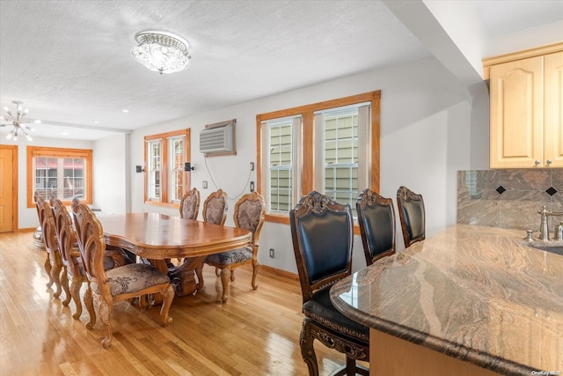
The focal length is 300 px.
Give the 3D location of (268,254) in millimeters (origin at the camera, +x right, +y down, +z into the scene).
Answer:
(-180, 929, 4168)

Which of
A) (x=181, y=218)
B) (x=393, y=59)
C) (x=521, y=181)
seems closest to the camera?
(x=521, y=181)

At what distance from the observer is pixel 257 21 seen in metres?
2.17

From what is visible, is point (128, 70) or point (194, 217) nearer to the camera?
point (128, 70)

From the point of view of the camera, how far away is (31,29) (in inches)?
89.4

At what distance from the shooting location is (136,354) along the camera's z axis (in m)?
2.17

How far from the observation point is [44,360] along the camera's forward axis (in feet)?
6.82

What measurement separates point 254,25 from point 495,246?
2198mm

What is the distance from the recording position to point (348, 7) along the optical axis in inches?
78.1

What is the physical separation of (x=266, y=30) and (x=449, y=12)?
1278 millimetres

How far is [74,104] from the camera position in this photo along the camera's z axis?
4520 mm

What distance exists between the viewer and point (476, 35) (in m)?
2.08

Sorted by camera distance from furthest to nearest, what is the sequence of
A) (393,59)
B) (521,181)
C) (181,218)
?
1. (181,218)
2. (393,59)
3. (521,181)

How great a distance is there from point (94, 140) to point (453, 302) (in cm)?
981

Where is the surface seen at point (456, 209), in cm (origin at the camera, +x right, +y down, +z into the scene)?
(158, 19, 268)

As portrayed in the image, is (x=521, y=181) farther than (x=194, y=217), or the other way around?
(x=194, y=217)

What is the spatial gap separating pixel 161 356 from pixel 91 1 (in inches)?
96.7

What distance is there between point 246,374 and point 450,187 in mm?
2295

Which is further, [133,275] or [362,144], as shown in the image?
[362,144]

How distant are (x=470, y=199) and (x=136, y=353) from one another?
2.99 metres

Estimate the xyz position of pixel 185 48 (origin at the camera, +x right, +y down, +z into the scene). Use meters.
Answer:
(-0.82, -1.18, 2.52)

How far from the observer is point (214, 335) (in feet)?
7.99

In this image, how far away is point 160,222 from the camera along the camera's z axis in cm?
363
